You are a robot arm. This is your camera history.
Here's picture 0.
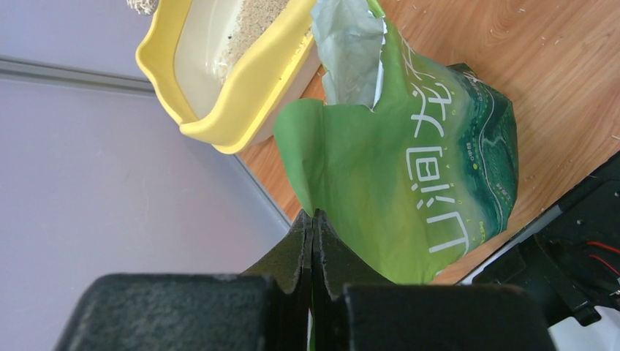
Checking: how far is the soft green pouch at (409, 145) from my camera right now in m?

0.198 m

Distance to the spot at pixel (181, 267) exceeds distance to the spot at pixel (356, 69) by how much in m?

0.263 m

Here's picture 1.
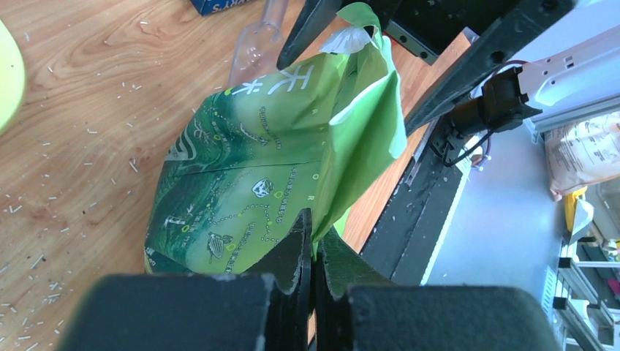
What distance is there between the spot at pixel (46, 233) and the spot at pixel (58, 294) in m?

0.050 m

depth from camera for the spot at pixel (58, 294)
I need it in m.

0.254 m

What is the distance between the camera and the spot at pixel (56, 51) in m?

0.284 m

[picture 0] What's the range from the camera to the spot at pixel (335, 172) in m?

0.156 m

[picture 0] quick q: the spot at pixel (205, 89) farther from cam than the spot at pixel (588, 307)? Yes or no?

Yes

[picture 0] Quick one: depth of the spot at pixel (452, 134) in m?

0.231 m

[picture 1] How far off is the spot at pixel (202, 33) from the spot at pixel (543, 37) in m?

0.749 m

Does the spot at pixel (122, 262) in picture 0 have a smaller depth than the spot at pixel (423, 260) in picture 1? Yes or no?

Yes

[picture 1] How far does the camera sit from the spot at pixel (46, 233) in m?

0.257 m

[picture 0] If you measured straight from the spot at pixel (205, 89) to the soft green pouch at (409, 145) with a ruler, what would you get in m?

0.533 m

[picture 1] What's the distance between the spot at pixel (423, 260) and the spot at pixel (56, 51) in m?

0.516 m

